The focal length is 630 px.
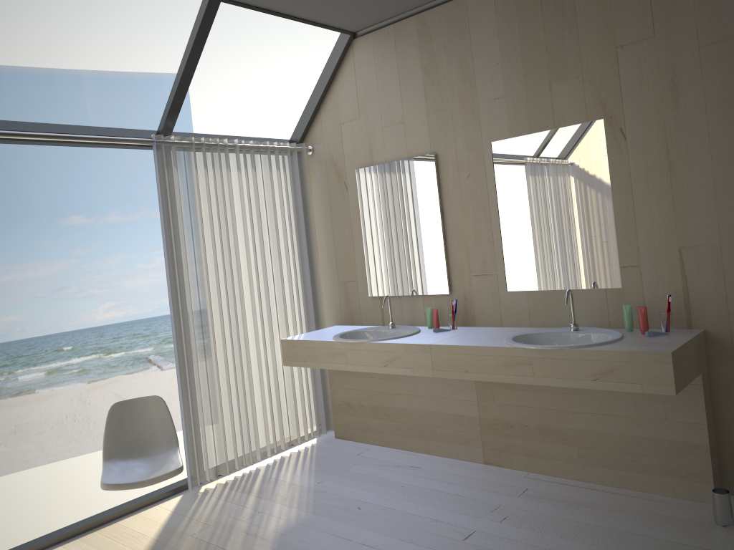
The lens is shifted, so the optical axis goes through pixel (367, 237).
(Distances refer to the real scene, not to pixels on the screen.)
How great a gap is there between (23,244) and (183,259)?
10323mm

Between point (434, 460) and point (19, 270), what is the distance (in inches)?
439

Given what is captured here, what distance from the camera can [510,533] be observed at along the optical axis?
281cm

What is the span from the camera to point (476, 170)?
3724 millimetres

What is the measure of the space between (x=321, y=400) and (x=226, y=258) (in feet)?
4.13

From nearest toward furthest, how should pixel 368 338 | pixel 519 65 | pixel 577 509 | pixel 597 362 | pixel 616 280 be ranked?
pixel 597 362
pixel 577 509
pixel 616 280
pixel 519 65
pixel 368 338

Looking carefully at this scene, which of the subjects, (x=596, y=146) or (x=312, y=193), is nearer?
(x=596, y=146)

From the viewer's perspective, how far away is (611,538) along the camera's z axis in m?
2.67

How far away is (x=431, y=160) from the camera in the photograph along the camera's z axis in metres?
3.90

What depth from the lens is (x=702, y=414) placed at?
2880mm

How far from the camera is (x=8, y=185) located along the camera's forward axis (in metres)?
12.3

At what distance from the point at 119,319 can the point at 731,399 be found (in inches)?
491

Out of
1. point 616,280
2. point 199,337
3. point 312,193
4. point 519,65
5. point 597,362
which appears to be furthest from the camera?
point 312,193

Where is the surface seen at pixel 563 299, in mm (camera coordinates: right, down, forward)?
(1061, 339, 3421)

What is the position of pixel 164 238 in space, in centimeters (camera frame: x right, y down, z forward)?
(-117, 1, 366)

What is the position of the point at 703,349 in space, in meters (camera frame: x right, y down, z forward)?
(1.55, 0.52, 2.93)

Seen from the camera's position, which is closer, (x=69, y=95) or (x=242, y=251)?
(x=242, y=251)

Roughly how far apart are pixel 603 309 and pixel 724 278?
59cm

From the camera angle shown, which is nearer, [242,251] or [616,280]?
[616,280]

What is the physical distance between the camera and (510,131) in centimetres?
356

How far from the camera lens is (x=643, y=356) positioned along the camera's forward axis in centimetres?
265

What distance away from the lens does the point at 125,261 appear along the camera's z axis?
44.0 feet

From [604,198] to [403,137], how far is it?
1.35m
